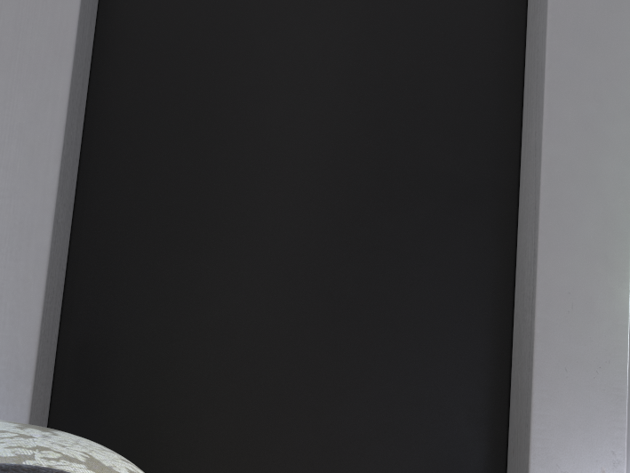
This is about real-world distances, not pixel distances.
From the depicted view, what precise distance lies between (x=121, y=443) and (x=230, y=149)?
65cm

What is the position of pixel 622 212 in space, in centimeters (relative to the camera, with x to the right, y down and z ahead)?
(59, -5, 156)

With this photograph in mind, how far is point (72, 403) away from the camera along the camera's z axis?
158 cm

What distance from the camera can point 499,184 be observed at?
169 centimetres

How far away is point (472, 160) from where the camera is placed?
1697mm

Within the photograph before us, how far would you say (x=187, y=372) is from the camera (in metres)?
1.60

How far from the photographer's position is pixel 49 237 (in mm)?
1486

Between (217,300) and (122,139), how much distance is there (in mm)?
400

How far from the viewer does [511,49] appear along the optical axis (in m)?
1.74

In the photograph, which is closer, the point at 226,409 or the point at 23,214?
the point at 23,214

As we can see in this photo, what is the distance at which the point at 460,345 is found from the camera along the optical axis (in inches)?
64.7

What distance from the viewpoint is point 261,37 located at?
1.71 m

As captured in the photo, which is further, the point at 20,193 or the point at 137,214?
the point at 137,214

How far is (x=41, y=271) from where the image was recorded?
4.84ft

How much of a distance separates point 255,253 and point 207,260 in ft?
0.33

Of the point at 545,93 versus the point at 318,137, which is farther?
the point at 318,137

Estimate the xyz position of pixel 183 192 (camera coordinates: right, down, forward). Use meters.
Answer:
(-0.28, -0.09, 1.65)

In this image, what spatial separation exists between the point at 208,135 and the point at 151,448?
66 cm

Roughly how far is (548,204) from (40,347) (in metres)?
1.01

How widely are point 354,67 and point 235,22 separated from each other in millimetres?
279

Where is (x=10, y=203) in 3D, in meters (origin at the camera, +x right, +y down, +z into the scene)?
(-0.59, -0.06, 1.49)
